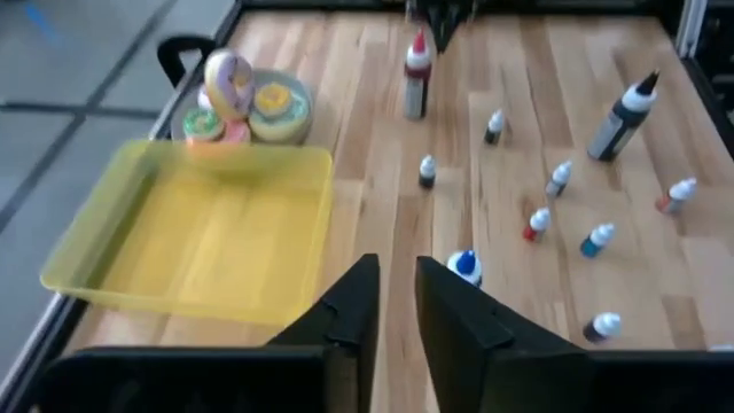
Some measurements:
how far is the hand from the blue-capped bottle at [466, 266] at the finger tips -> roughly 0.19 meters
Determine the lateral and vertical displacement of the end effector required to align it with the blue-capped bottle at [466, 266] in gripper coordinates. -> right by 0.06 meters; down by 0.08 meters
